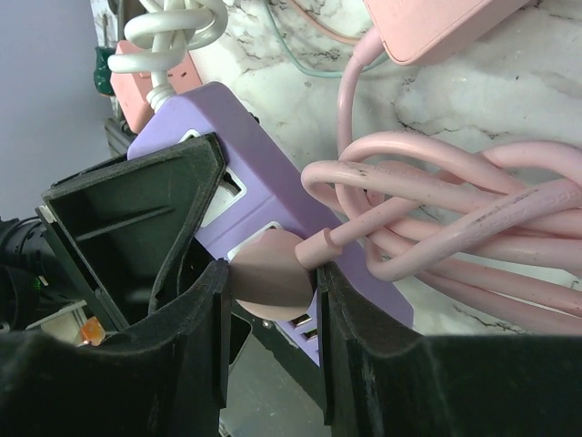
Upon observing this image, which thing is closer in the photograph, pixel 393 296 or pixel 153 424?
pixel 153 424

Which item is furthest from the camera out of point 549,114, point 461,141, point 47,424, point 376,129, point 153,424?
point 376,129

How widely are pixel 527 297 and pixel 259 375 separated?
412 mm

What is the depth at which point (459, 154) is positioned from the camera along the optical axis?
0.11m

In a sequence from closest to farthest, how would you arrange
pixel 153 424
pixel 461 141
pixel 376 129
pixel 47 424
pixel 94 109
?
1. pixel 47 424
2. pixel 153 424
3. pixel 461 141
4. pixel 376 129
5. pixel 94 109

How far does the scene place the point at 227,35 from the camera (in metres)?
0.28

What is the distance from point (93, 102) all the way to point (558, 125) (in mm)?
657

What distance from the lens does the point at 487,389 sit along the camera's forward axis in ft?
0.10

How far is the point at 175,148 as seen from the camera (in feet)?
0.46

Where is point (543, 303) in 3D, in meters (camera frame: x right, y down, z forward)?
(0.078, 0.026, 0.110)

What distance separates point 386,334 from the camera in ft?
0.24

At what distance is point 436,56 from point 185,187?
112 mm

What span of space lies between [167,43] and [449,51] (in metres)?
0.12

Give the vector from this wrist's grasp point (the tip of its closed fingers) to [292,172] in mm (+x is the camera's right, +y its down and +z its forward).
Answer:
(6, -41, 13)

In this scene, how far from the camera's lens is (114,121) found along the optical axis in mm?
615

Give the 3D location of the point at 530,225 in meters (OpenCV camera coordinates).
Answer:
(0.067, 0.001, 0.100)

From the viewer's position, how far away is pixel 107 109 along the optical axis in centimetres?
61.7

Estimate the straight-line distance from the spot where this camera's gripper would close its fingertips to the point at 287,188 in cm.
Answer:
3.4

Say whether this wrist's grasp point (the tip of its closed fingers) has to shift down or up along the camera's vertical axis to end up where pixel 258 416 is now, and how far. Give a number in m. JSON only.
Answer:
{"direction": "down", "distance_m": 0.266}

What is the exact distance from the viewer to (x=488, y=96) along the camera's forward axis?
15.1cm

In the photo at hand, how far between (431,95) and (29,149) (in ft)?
2.08

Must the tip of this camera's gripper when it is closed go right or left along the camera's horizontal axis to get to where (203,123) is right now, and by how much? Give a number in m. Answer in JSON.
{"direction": "left", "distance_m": 0.029}

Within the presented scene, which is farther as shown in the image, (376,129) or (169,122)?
(376,129)

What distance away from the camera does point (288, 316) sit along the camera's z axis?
5.66 inches

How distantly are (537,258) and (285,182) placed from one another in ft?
0.31

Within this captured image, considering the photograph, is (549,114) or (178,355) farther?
(549,114)

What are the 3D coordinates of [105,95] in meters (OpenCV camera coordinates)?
(-0.253, -0.168, 0.476)
